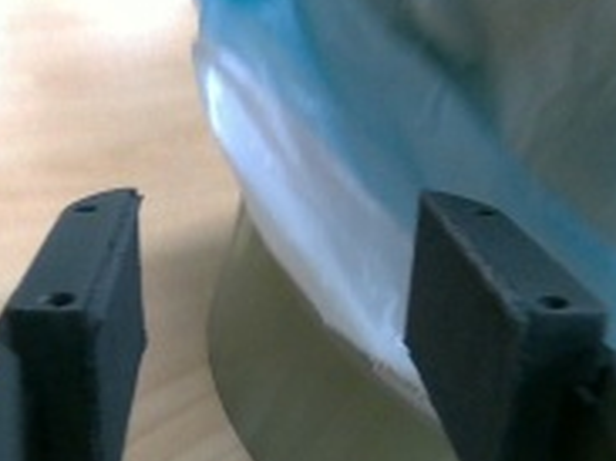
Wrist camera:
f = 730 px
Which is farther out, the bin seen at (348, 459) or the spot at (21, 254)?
the spot at (21, 254)

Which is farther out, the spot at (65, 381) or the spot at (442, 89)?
the spot at (442, 89)

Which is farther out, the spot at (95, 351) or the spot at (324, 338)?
the spot at (324, 338)

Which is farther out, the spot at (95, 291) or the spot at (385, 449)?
the spot at (385, 449)

